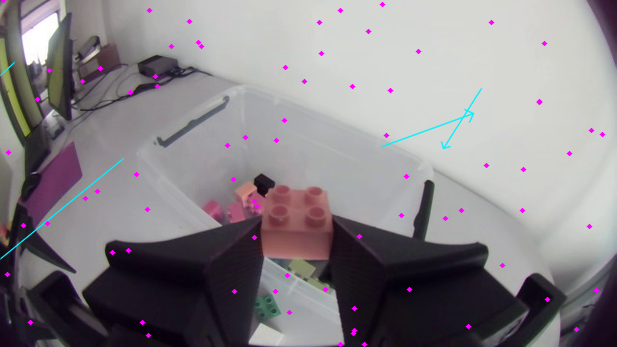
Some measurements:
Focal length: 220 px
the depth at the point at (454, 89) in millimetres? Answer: 352
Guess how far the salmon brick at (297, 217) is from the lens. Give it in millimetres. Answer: 95
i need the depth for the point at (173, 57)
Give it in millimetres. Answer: 819
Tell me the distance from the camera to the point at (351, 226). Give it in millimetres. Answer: 77
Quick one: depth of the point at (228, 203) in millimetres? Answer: 358
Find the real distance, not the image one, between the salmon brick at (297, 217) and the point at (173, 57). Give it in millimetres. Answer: 1069
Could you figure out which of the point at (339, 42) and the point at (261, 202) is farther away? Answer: point at (339, 42)
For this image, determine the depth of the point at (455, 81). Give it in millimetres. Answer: 341
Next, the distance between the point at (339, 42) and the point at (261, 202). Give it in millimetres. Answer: 382
